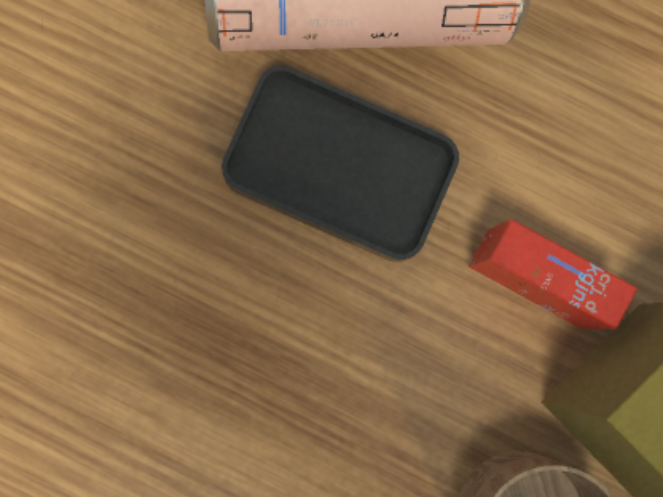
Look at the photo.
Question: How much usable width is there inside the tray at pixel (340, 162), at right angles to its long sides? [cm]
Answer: approx. 6 cm

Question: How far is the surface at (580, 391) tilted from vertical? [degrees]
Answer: approx. 0°

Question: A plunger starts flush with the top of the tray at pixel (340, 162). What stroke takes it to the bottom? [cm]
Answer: approx. 1 cm

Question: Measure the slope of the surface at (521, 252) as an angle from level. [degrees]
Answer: approx. 0°

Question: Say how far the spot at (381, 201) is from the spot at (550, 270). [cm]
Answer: approx. 8 cm

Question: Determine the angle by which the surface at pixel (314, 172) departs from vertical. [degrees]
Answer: approx. 90°

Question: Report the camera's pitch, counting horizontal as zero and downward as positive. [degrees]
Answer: approx. 83°

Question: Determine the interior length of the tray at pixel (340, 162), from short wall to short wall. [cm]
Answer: approx. 9 cm

